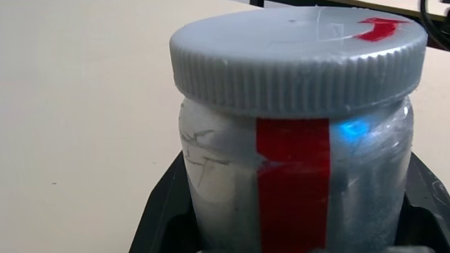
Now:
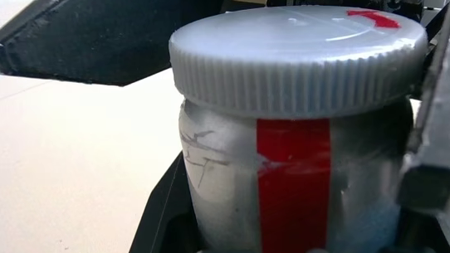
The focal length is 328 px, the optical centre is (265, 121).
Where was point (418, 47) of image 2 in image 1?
on the gripper
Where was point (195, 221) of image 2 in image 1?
on the gripper
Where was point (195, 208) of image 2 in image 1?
on the gripper
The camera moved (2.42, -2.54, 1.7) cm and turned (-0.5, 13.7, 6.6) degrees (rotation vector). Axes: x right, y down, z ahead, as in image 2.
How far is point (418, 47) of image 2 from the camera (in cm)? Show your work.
Match in image 1: it moves with the camera, so can't triangulate
Depth by eye ≈ 6.3 cm
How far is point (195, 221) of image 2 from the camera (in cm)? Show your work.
Match in image 1: it moves with the camera, so can't triangulate
Depth by eye ≈ 8.0 cm
